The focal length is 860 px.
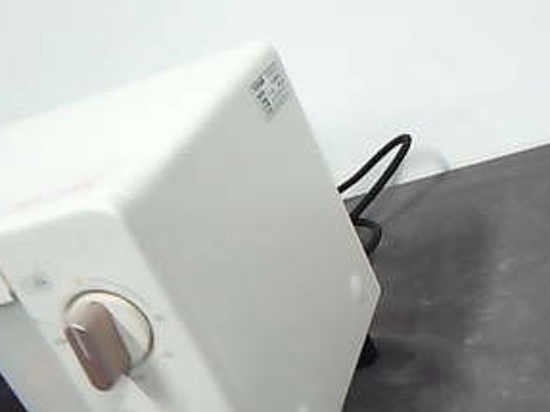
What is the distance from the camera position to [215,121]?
40.5 centimetres

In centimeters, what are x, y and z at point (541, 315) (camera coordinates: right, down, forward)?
(15.8, 6.5, 49.9)

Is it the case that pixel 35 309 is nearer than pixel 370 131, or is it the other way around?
pixel 35 309

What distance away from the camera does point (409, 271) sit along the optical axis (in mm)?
620

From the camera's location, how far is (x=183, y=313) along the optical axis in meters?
0.341

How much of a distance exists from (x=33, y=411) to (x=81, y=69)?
18.68 inches

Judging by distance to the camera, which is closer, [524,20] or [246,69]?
[246,69]

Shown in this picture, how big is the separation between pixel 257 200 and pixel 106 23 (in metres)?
0.415

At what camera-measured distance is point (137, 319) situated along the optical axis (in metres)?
0.342

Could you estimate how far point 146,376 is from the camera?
35.5 centimetres

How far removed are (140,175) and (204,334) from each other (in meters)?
0.068

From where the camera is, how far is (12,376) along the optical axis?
1.250ft

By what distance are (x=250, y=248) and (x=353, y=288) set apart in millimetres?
117

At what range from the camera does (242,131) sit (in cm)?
42.6

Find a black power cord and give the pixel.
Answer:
(384,181)

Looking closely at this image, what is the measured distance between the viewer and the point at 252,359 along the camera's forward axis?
377mm

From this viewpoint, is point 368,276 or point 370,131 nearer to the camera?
point 368,276

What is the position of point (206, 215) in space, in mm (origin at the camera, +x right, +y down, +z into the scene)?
(-29, 4, 376)
